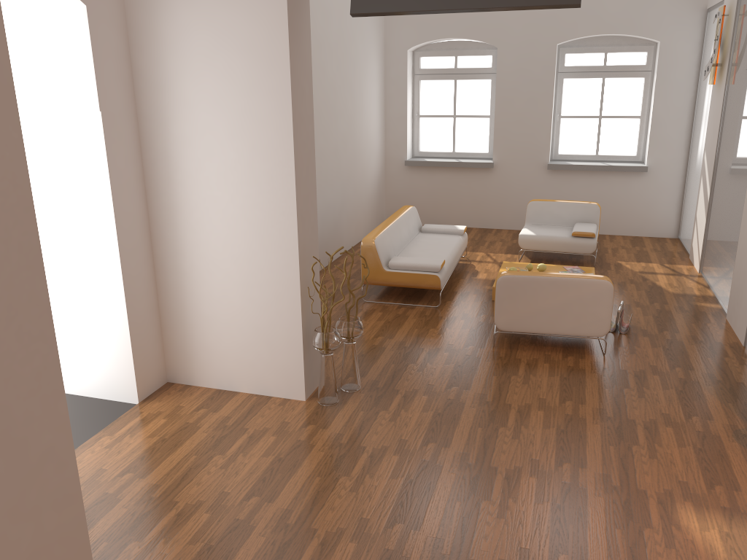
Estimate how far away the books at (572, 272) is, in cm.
695.7
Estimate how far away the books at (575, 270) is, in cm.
710.7
